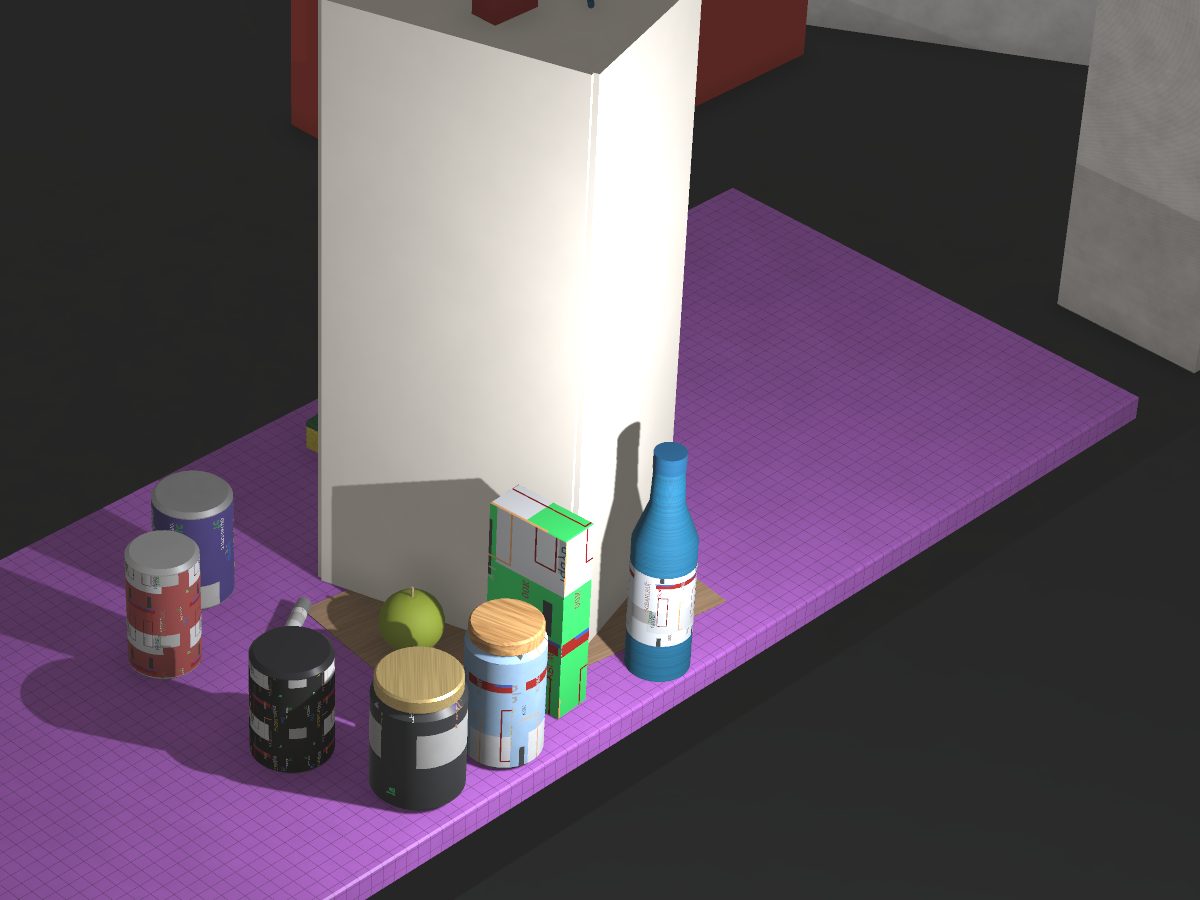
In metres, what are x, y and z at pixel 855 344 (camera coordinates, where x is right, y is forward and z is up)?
(0.262, 3.835, 0.108)

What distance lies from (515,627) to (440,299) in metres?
0.291

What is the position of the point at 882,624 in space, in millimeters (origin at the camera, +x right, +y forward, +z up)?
(344, 4565, -213)

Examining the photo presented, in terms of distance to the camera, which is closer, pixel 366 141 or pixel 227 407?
pixel 366 141

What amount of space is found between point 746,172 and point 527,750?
2321 mm

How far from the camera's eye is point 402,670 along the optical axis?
3.163 meters

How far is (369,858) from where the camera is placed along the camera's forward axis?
123.89 inches

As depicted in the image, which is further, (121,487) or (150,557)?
(121,487)

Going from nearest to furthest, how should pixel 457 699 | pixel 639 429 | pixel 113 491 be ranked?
pixel 457 699 → pixel 639 429 → pixel 113 491

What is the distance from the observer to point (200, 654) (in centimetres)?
334.6

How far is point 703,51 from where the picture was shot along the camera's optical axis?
5.550 metres

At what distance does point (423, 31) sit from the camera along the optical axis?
308.8 centimetres

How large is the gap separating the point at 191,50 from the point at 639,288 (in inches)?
100.47

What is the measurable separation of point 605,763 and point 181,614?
1116 millimetres

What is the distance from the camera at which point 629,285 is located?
3.232 meters

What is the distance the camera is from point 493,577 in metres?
3.282

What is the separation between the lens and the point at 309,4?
17.574 ft
